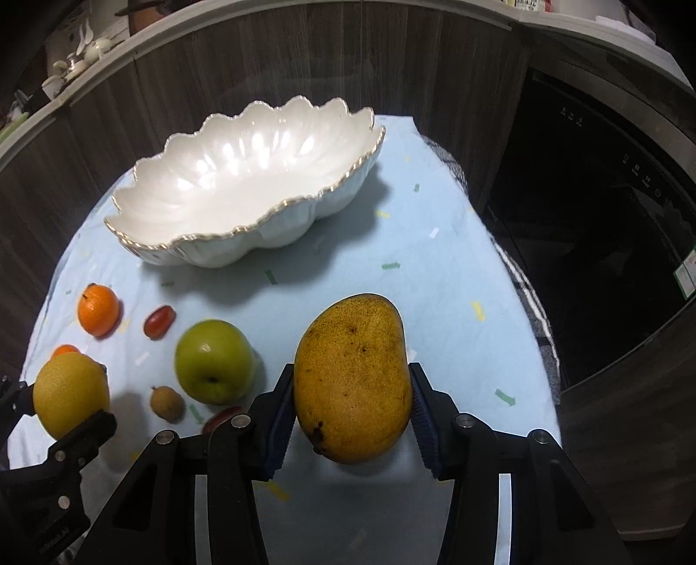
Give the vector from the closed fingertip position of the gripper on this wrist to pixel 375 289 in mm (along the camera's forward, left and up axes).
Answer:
(55, -15, 43)

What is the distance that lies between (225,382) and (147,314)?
124 millimetres

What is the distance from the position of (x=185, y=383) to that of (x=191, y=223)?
182mm

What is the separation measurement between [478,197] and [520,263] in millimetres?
289

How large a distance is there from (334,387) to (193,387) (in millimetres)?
82

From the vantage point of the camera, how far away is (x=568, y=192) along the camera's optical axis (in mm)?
374

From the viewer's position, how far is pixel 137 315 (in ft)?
0.573

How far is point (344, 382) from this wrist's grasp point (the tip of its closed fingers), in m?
0.042

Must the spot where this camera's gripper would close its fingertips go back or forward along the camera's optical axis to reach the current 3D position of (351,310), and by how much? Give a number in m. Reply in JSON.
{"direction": "back", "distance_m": 0.018}

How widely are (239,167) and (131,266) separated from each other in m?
0.178

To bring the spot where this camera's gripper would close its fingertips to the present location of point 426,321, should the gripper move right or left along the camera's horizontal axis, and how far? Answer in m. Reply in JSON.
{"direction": "right", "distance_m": 0.048}

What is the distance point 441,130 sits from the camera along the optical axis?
1.879 feet

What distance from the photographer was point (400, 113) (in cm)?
54.3

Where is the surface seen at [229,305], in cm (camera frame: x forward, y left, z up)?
(18.0, 8.9, -0.4)

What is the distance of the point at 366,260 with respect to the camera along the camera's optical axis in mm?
199

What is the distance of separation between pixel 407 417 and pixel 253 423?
5.4 centimetres

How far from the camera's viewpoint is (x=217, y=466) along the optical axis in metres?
0.053

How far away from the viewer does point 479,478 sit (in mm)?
50

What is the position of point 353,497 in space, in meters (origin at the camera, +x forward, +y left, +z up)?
(0.112, -0.001, -0.103)

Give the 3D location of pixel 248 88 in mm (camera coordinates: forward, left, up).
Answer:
(461, 248, 508)

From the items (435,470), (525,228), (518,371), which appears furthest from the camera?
(525,228)

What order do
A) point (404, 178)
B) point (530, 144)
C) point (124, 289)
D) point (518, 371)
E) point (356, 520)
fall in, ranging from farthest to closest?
point (530, 144)
point (404, 178)
point (124, 289)
point (518, 371)
point (356, 520)

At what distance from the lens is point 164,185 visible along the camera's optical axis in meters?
0.240

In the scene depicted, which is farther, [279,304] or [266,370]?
[279,304]

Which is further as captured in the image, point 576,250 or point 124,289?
point 576,250

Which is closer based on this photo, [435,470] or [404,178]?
[435,470]

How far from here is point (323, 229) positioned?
0.220m
